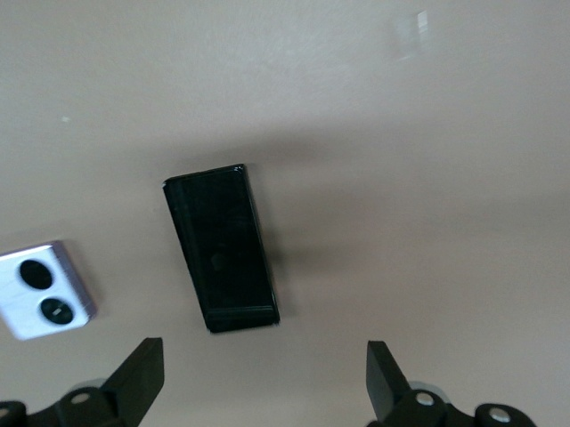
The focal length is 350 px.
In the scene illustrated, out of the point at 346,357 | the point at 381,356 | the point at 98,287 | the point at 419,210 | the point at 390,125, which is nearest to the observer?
the point at 381,356

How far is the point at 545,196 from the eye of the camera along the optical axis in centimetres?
30.3

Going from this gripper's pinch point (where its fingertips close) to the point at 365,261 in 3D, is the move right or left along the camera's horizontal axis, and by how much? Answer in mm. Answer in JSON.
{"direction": "right", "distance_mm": 83}

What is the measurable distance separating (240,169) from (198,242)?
77mm

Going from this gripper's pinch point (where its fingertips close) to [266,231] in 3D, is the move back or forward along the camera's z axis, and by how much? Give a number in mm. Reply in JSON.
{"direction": "forward", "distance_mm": 148}

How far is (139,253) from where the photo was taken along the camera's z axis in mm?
317

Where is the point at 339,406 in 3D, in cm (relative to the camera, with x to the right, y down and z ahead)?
(5.8, 21.1, 38.1)

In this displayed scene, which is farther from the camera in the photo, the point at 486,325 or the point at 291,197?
the point at 486,325

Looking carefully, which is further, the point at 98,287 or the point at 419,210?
the point at 98,287

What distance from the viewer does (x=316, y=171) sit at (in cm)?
29.4

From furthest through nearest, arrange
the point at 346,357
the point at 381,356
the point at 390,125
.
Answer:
the point at 346,357 → the point at 390,125 → the point at 381,356

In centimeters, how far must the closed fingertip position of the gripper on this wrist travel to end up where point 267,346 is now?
20.1

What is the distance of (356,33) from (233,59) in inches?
3.74

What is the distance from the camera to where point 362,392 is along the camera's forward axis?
0.374 m

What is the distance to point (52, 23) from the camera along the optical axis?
253 mm

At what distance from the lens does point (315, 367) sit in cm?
36.2

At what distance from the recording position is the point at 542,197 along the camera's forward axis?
0.994ft

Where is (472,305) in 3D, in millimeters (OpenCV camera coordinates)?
(183, 87, 339)

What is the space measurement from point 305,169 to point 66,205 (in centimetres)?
21.2

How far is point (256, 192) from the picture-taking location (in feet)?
0.983

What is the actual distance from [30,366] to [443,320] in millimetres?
429

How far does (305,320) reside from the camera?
13.49 inches

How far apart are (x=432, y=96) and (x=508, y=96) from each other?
0.203 ft

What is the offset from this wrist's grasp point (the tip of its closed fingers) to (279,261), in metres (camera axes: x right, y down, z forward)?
(0.002, -0.022, 0.158)

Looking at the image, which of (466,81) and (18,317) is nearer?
(466,81)

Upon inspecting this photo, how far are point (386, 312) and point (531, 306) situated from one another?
0.145 metres

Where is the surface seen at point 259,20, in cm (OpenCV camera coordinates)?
(-2.1, -14.6, 25.5)
